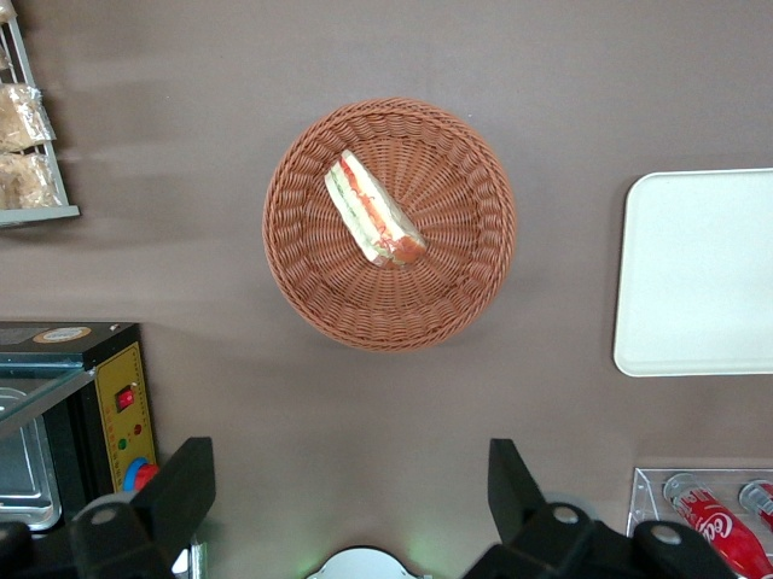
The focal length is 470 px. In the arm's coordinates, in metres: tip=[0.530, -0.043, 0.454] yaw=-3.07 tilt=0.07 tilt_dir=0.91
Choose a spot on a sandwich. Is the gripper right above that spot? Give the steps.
Sandwich: pixel (371, 214)
Going straight down, the gripper lands at: (395, 259)
Error right in the image ≈ -0.022 m
Error up in the image ≈ 0.063 m
Image right, in the arm's axes = (cos(yaw), sin(yaw)) = (cos(-3.07), sin(-3.07)) = (-0.997, -0.072)
Image up, in the arm's axes = (-sin(yaw), cos(yaw)) = (0.072, -0.997)
Move = error right × image right + error up × image up = -0.022 × (-0.997, -0.072) + 0.063 × (0.072, -0.997) = (0.026, -0.061) m
New position = tip + move = (0.530, -0.043) + (0.026, -0.061) = (0.556, -0.104) m
Distance to move = √(0.026² + (-0.061)²) = 0.066 m
Lined up (within 0.02 m)? 0.066 ≥ 0.02, so no
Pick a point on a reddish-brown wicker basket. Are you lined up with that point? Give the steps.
Reddish-brown wicker basket: pixel (302, 278)
Going straight down, the gripper lands at: (395, 259)
Error right in the image ≈ -0.116 m
Error up in the image ≈ -0.020 m
Image right, in the arm's axes = (cos(yaw), sin(yaw)) = (cos(-3.07), sin(-3.07)) = (-0.997, -0.072)
Image up, in the arm's axes = (-sin(yaw), cos(yaw)) = (0.072, -0.997)
Move = error right × image right + error up × image up = -0.116 × (-0.997, -0.072) + (-0.020) × (0.072, -0.997) = (0.114, 0.028) m
New position = tip + move = (0.530, -0.043) + (0.114, 0.028) = (0.644, -0.015) m
Distance to move = √(0.114² + 0.028²) = 0.117 m
Lined up (within 0.02 m)? 0.117 ≥ 0.02, so no
